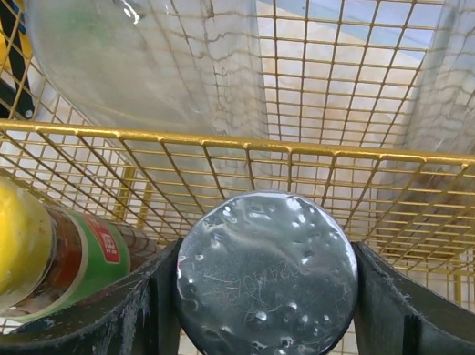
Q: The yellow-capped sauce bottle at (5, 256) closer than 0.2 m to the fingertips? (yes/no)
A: Yes
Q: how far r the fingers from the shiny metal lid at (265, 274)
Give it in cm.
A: 3.6 cm.
